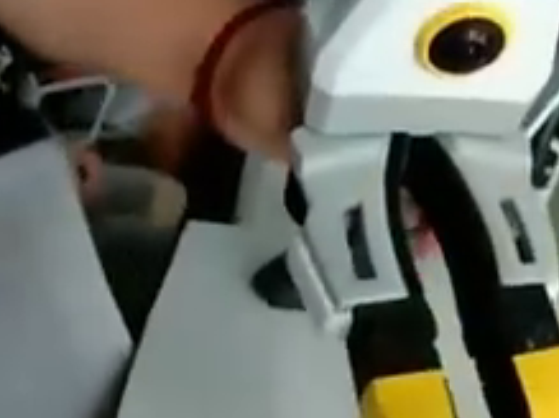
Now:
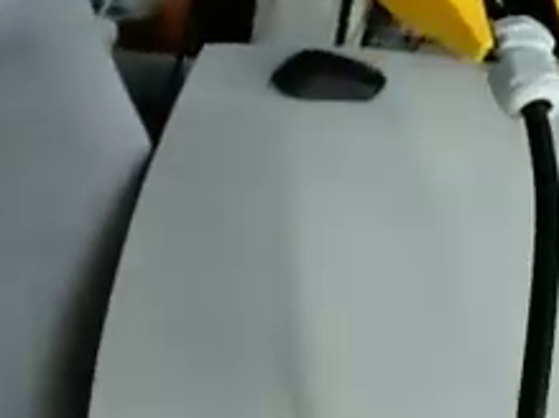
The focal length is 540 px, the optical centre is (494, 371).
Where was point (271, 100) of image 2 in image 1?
[250, 305]
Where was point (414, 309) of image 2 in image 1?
out of view
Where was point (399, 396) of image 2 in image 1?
out of view
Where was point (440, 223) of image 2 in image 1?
out of view
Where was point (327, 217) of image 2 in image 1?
out of view
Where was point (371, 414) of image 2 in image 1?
out of view
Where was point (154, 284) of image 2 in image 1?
out of view
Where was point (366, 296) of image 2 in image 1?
out of view
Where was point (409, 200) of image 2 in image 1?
out of view
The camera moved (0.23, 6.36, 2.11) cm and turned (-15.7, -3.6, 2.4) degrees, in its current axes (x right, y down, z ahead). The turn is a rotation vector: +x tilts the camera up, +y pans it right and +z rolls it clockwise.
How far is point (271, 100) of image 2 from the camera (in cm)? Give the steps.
Same point in image 1: (250, 305)
Lens distortion: too large to triangulate
Depth ≈ 38.0 cm
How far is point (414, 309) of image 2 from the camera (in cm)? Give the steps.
Same point in image 1: out of view, so can't triangulate
Depth ≈ 27.8 cm
